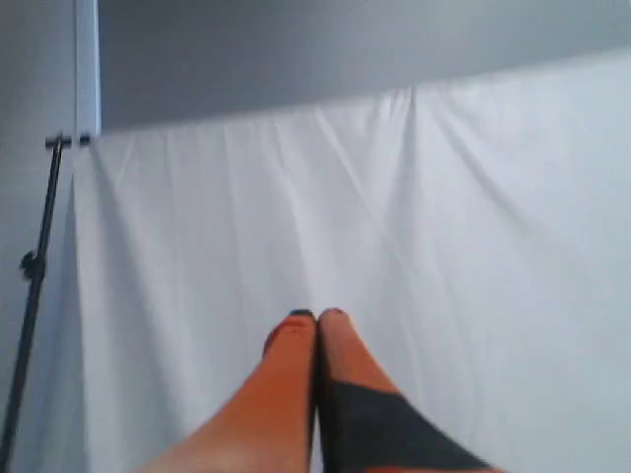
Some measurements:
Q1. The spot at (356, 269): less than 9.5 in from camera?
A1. No.

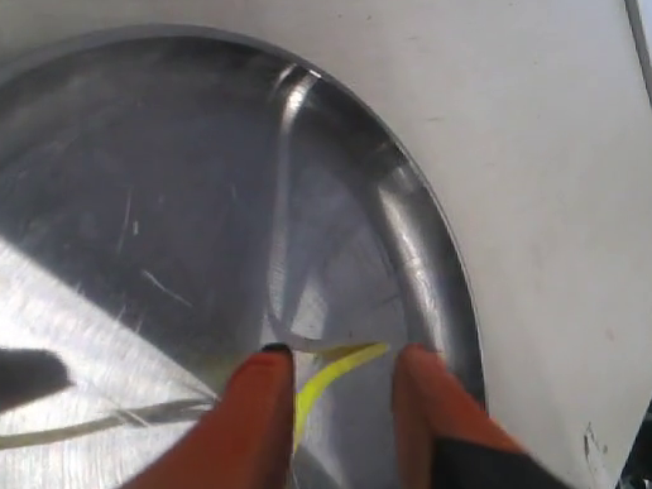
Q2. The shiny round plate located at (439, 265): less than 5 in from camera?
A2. No.

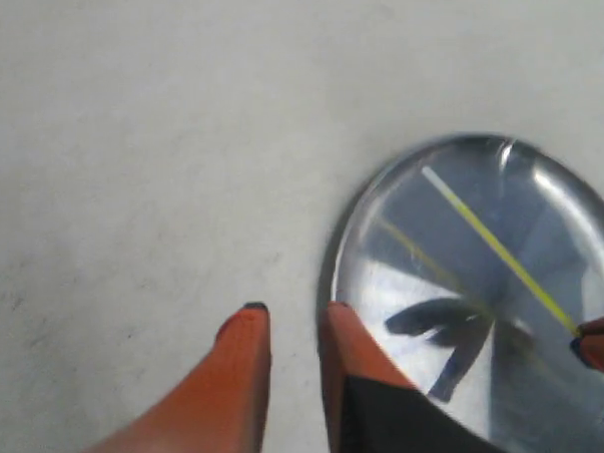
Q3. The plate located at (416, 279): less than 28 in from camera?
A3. Yes.

